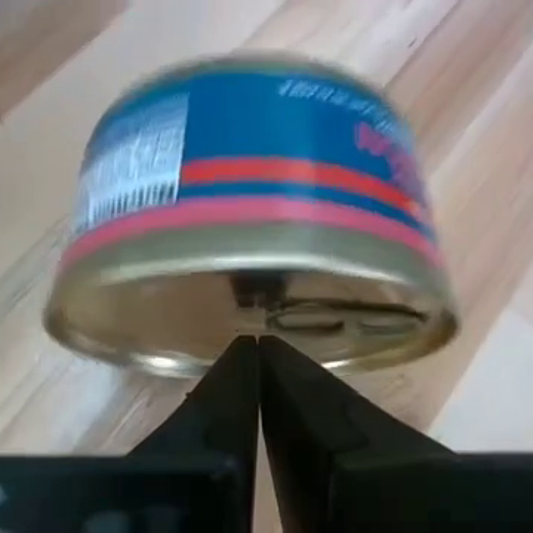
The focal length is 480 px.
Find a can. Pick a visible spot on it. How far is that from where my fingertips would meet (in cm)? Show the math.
Where the fingertips would meet: at (262, 355), depth ≈ 11.0 cm
Can: at (255, 234), depth ≈ 7.0 cm
Forward = object depth - fingertip depth = 7.0 - 11.0 = -4.0 cm
Right of the fingertips ≈ -0.5 cm
Down from the fingertips ≈ -2.4 cm
Total distance = √(forward² + right² + down²) = √((-4.0)² + (-0.5)² + (-2.4)²) = 4.7 cm
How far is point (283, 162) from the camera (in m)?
0.075
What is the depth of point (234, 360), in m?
0.089
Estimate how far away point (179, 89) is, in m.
0.083
